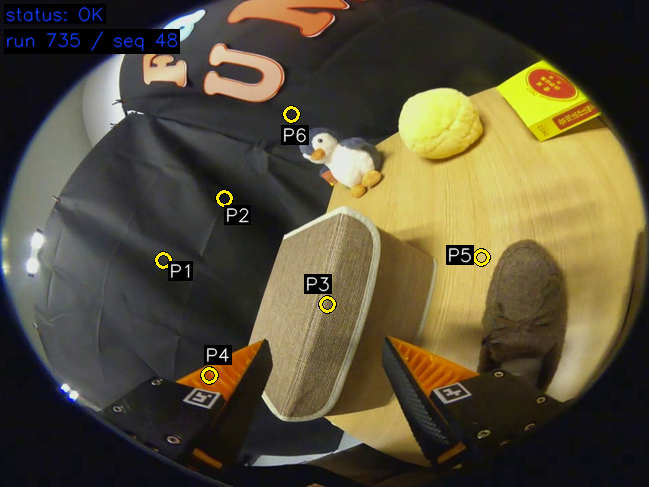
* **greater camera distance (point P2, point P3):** point P2
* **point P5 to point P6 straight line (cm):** 80.0
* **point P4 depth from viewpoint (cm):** 8.3
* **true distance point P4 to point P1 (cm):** 85.1
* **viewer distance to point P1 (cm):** 71.0
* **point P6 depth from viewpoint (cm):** 69.1
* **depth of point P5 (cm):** 23.4
